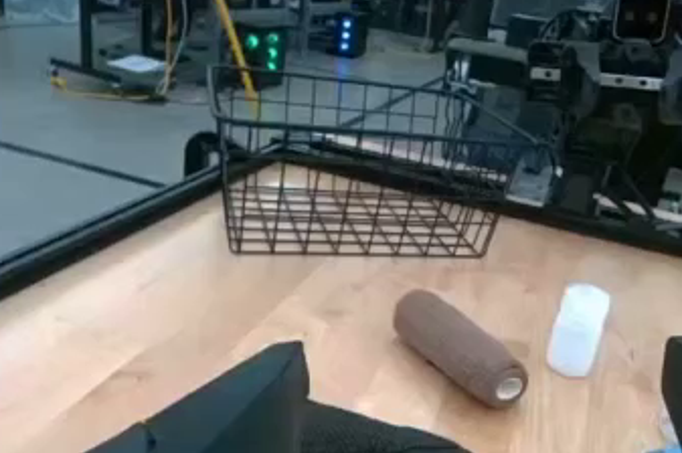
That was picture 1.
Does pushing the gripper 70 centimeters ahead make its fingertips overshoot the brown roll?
Yes
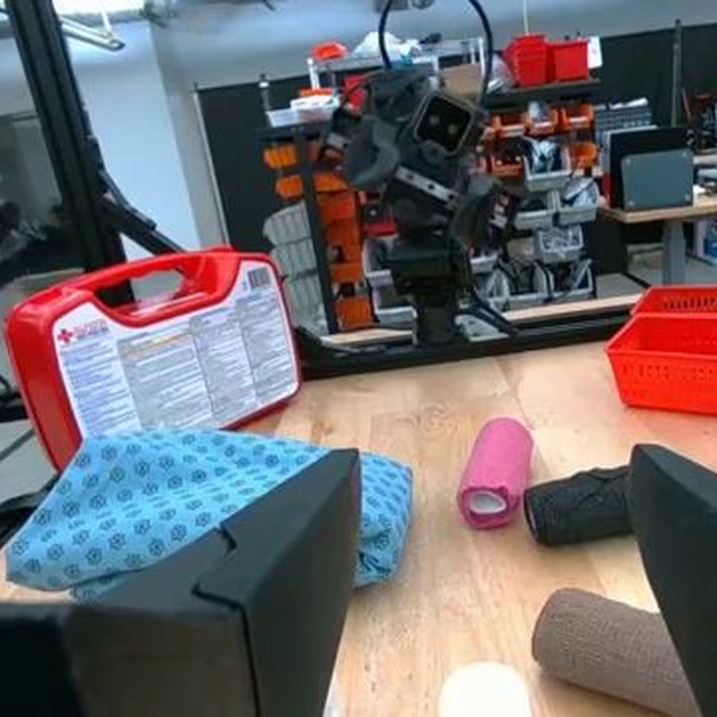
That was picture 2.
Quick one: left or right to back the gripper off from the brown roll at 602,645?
left
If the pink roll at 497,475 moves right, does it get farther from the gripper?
Yes
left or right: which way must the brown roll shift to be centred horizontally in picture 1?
left
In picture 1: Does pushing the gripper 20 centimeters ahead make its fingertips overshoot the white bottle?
No
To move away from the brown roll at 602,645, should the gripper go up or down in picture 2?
up
